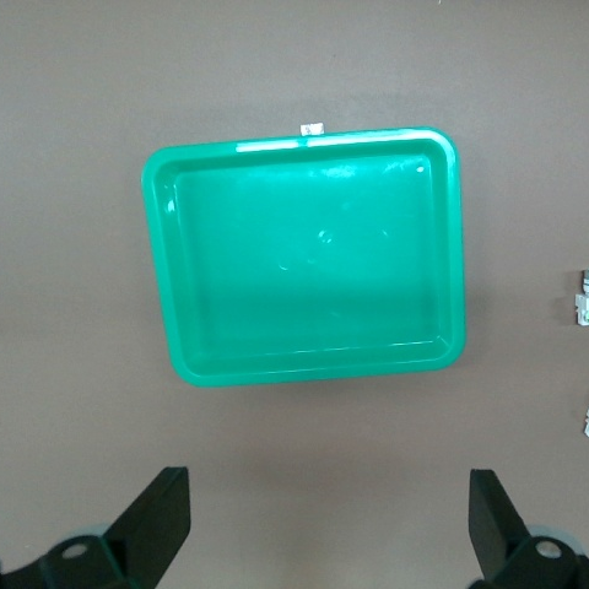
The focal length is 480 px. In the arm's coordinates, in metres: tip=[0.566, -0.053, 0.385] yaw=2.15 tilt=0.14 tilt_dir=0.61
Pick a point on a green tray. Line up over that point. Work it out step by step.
Green tray: pixel (306, 140)
Spot straight below the gripper: (350, 276)
Offset right in the picture ≈ -0.041 m
Offset up in the picture ≈ 0.147 m
Picture right, in the arm's axes = (cos(yaw), sin(yaw)) = (cos(2.15), sin(2.15)) = (-0.547, 0.837)
Picture up, in the arm's axes = (-sin(yaw), cos(yaw)) = (-0.837, -0.547)
Move = offset right × picture right + offset up × picture up = -0.041 × (-0.547, 0.837) + 0.147 × (-0.837, -0.547) = (-0.101, -0.115) m
Target = tip + move = (0.566, -0.053) + (-0.101, -0.115) = (0.465, -0.168) m
Distance to move = √((-0.101)² + (-0.115)²) = 0.153 m
Lined up to begin with (within 0.02 m)? 0.153 ≥ 0.02, so no
